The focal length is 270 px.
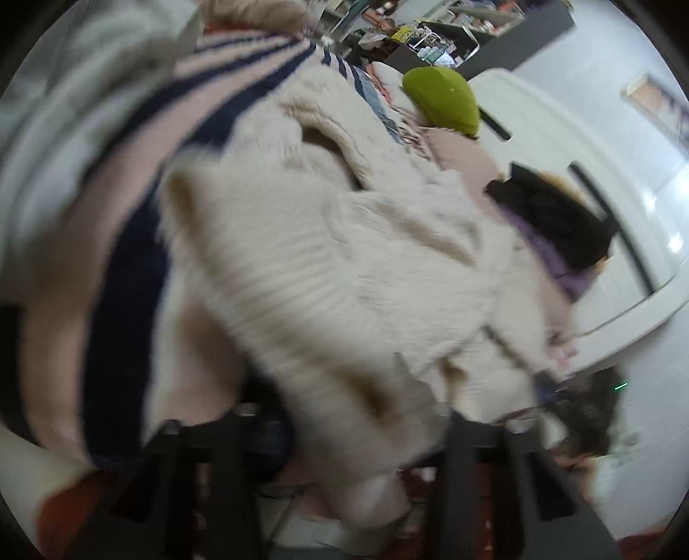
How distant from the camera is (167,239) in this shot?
0.107 meters

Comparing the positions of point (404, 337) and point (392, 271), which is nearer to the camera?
point (404, 337)

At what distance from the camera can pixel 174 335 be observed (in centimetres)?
9.2

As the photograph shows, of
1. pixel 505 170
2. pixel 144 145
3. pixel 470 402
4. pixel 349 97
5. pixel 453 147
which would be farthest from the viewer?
pixel 505 170

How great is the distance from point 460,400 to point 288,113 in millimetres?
261

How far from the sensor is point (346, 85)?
25.4 centimetres

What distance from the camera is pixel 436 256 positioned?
0.668 feet

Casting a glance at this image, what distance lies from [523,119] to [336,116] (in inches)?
45.62

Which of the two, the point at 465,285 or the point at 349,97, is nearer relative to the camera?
the point at 465,285

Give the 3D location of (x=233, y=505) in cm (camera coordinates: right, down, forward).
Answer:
(-2.5, 4.9, 4.2)

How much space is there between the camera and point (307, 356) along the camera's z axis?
0.079 meters

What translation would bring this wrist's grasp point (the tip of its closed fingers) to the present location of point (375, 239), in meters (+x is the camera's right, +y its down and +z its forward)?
(0.021, -0.070, 0.044)

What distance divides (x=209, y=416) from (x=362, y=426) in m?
0.059

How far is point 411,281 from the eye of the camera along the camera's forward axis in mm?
172

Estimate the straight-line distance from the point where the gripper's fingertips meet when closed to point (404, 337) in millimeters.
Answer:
39

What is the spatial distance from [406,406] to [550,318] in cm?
46.1

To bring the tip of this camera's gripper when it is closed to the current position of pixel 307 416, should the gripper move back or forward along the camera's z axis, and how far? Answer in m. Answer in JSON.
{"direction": "back", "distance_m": 0.052}

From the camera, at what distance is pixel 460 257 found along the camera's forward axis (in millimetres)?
218

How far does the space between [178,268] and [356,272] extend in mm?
94

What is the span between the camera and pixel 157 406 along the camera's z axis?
0.243ft

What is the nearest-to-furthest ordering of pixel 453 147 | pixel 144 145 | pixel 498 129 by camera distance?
pixel 144 145 → pixel 453 147 → pixel 498 129

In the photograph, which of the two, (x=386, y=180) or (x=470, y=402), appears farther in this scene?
(x=386, y=180)

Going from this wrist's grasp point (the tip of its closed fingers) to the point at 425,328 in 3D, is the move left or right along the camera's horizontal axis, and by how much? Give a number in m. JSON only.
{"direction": "right", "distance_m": 0.051}

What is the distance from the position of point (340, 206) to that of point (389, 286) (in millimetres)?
60

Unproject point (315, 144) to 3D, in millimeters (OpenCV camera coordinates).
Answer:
(-23, -121, 192)

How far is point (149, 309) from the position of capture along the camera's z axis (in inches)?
3.52

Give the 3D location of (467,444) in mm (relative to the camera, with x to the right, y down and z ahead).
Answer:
(37, 45, 63)
